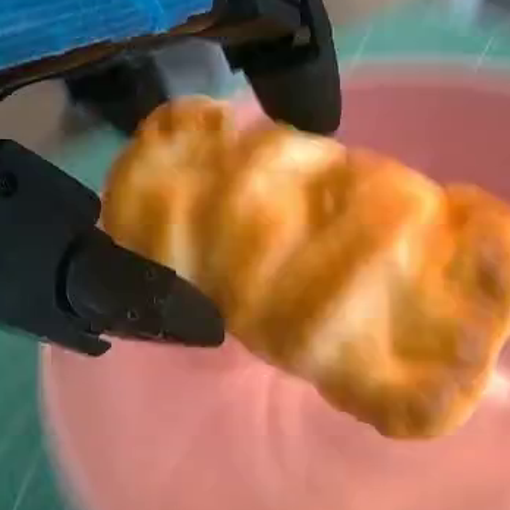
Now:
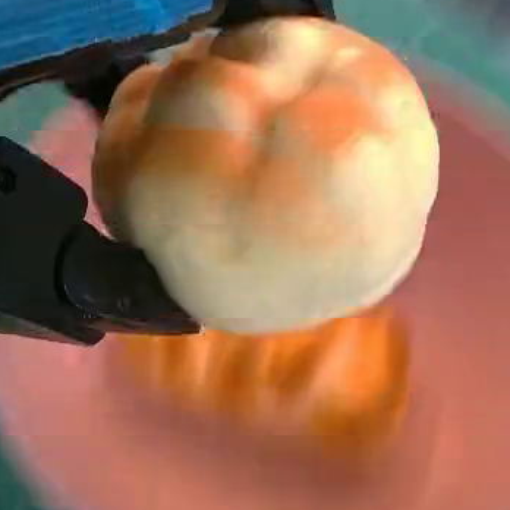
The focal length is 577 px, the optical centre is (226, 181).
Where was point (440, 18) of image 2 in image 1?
[494, 37]
